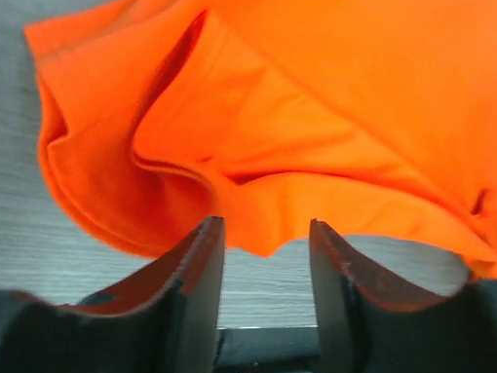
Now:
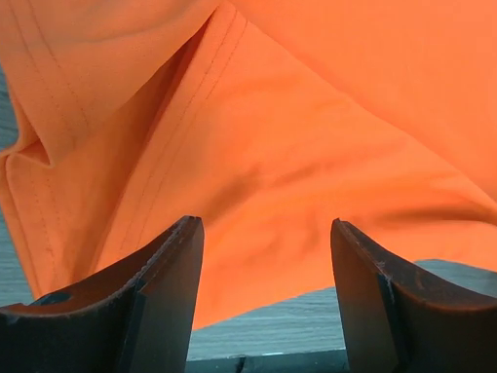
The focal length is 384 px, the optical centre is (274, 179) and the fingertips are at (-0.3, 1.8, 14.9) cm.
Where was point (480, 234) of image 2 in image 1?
[434, 218]
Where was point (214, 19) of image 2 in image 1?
[199, 25]
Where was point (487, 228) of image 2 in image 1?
[439, 213]
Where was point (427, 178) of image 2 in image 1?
[381, 166]
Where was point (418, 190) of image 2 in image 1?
[374, 177]
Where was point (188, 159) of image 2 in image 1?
[182, 139]
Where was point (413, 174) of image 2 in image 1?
[368, 163]
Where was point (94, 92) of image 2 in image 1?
[109, 80]
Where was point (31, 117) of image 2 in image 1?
[61, 103]
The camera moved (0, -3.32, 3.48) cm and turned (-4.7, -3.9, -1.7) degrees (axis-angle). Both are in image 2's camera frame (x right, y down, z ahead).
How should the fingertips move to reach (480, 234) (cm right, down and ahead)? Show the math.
In image 1: (434, 218)
Lens distortion: small
Corrected for the turn = (434, 218) rotated by (4.7, 3.9, 1.7) degrees = (464, 192)
Parallax in y = 192 - 234 = -42 px
Pixels from centre = 192 - 179 = 13 px
Depth = (focal length × move down - pixels from centre × move ahead) / parallax = (384 × (-3.32) - 13 × 3.48) / (-42) = (-1274.88 - 45.24) / (-42) = -1320.12 / (-42) = 31.4 cm
Right of the camera ≈ 17.0 cm
Down from the camera ≈ 4.5 cm
From the fingertips = (right, down, depth) - fingertips = (17.0, 4.5, 31.4) - (-0.3, 1.8, 14.9) = (17.3, 2.7, 16.5) cm
Between the fingers? no
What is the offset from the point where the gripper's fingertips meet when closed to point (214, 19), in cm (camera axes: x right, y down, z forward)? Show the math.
In image 1: (199, 25)
Lens distortion: small
Corrected for the turn = (199, 25) rotated by (4.7, 3.9, 1.7) degrees = (229, -13)
Parallax in y = -13 - 19 = -32 px
Pixels from centre = -13 - 179 = -192 px
Depth = (focal length × move down - pixels from centre × move ahead) / parallax = (384 × (-3.32) - (-192) × 3.48) / (-32) = (-1274.88 - (-668.16)) / (-32) = -606.72 / (-32) = 19.0 cm
Right of the camera = (x - centre x) × depth / focal length = (214 - 274) × 19.0 / 384 = -3.0 cm
Down from the camera = (y - centre y) × depth / focal length = (19 - 179) × 19.0 / 384 = -7.9 cm
From the fingertips = (right, down, depth) - fingertips = (-3.0, -7.9, 19.0) - (-0.3, 1.8, 14.9) = (-2.7, -9.7, 4.1) cm
Between the fingers? no
